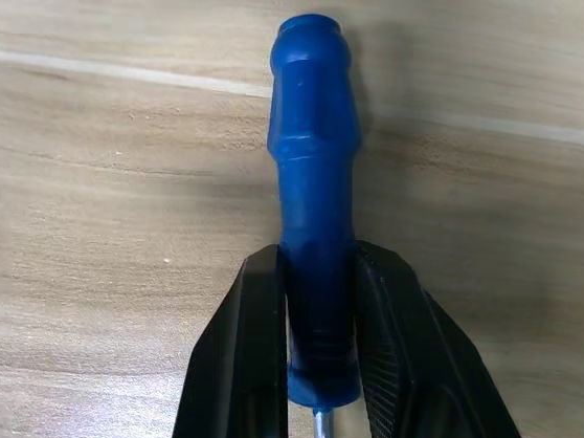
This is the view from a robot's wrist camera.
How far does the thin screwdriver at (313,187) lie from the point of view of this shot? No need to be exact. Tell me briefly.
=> Depth: 0.09 meters.
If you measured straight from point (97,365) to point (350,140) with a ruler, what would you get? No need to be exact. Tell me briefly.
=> Just about 0.09 meters.
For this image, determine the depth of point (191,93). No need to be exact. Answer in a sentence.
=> That's 0.11 meters.
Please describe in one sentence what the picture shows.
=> The picture shows a tool with a blue handle and a thin metal shaft positioned between two black gripper fingers, against a surface with a wood-grain pattern.
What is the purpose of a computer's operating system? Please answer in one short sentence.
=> An operating system manages a computer's hardware and provides services to its programs.
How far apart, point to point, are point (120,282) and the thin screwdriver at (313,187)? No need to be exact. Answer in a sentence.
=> They're about 0.06 meters apart.
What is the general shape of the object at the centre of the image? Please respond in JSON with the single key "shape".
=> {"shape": "elongated and roughly cylindrical"}
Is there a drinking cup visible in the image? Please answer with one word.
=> No
